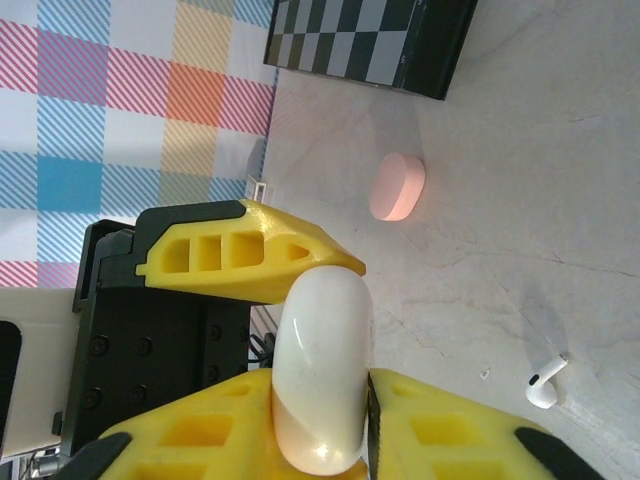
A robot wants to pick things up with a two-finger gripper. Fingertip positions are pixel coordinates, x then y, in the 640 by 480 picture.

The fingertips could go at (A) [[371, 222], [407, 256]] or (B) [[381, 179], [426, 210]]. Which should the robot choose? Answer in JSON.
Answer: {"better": "B", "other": "misses"}

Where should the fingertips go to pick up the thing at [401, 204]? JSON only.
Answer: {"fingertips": [[389, 228], [413, 144]]}

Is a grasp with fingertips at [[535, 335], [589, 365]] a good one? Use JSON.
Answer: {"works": false, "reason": "slips"}

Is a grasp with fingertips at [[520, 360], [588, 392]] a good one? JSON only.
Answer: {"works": true}

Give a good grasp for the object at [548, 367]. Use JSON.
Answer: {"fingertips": [[525, 363], [576, 396]]}

